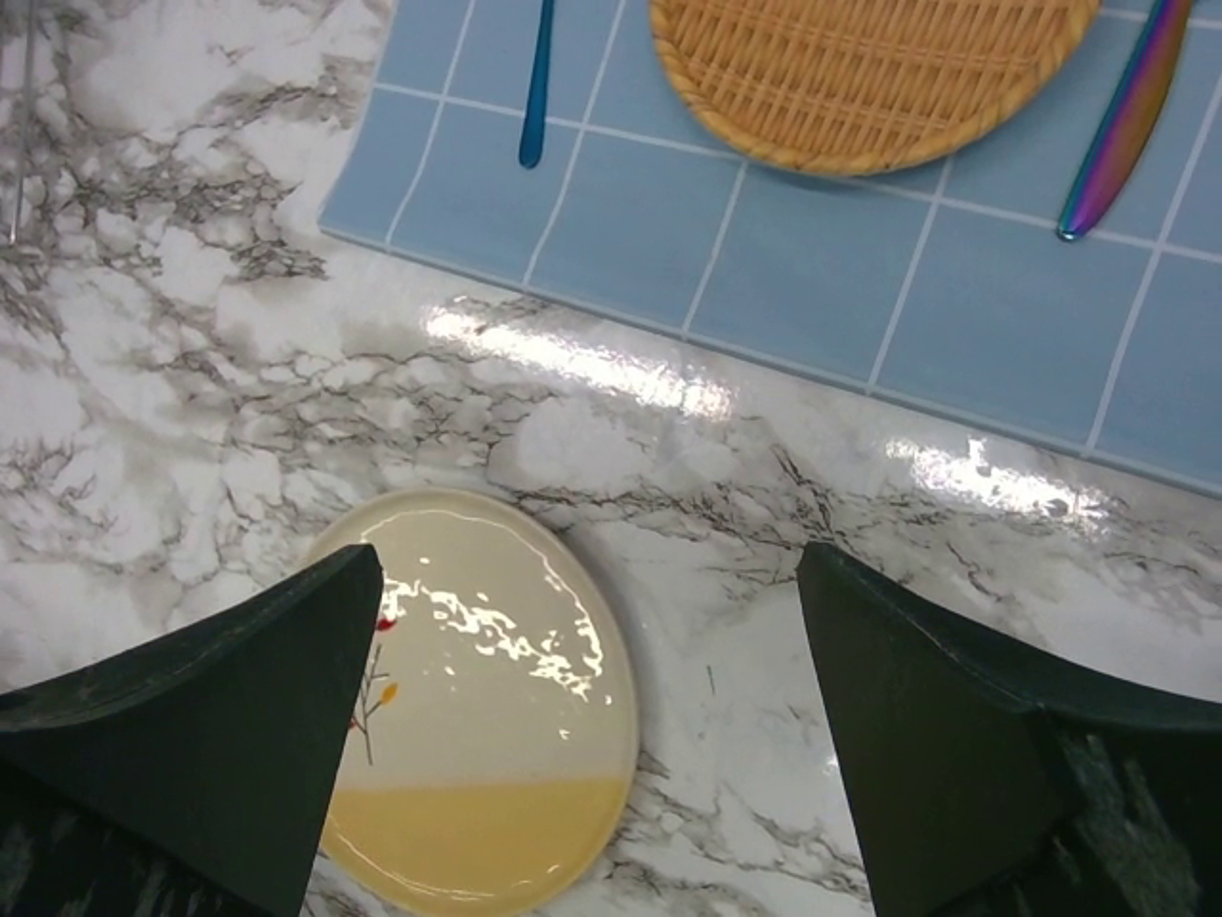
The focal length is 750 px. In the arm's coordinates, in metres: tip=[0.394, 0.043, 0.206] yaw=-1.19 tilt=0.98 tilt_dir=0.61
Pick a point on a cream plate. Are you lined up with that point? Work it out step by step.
Cream plate: at (489, 753)
Where the gripper would land, going straight down: (741, 534)
Error right in the image ≈ -0.123 m
Error up in the image ≈ -0.105 m
Image right, in the arm's axes = (cos(yaw), sin(yaw)) = (cos(-1.19), sin(-1.19)) = (0.372, -0.928)
Image up, in the arm's axes = (-sin(yaw), cos(yaw)) = (0.928, 0.372)
Move = error right × image right + error up × image up = -0.123 × (0.372, -0.928) + (-0.105) × (0.928, 0.372) = (-0.143, 0.075) m
New position = tip + move = (0.394, 0.043) + (-0.143, 0.075) = (0.251, 0.118) m
Distance to move = √((-0.143)² + 0.075²) = 0.161 m
Lined up (within 0.02 m)? 0.161 ≥ 0.02, so no
